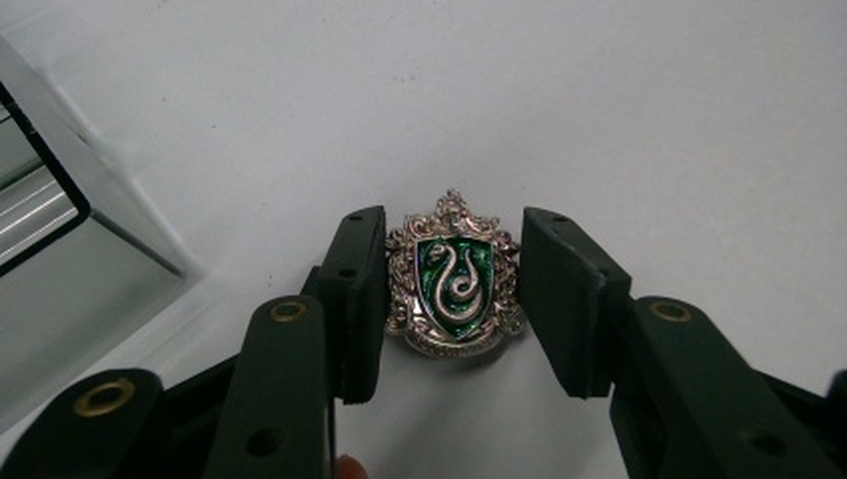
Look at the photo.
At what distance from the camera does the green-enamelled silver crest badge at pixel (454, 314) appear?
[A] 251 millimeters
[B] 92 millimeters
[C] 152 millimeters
[B]
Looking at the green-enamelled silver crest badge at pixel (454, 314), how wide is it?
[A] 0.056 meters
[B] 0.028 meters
[B]
